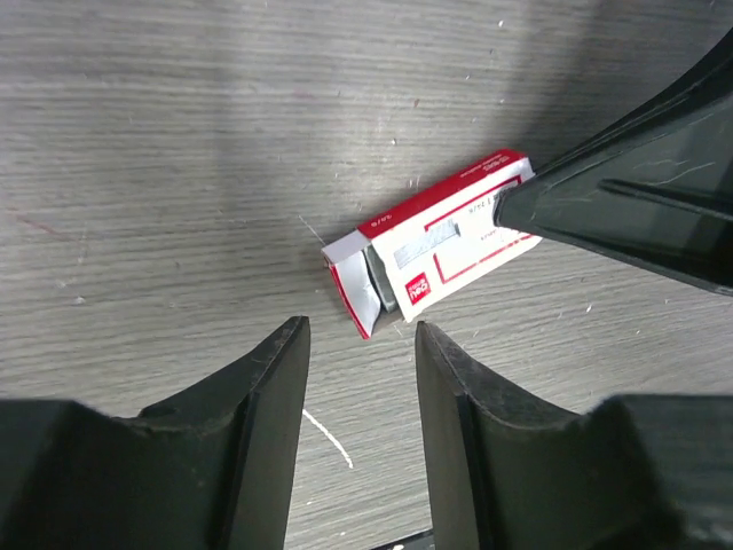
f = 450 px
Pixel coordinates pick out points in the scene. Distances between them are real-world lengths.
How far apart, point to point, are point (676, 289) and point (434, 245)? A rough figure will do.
179 mm
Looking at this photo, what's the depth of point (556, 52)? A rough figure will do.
170 mm
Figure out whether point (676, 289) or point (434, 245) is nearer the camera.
point (434, 245)
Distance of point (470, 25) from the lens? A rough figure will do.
153 mm
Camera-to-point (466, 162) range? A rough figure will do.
173 mm
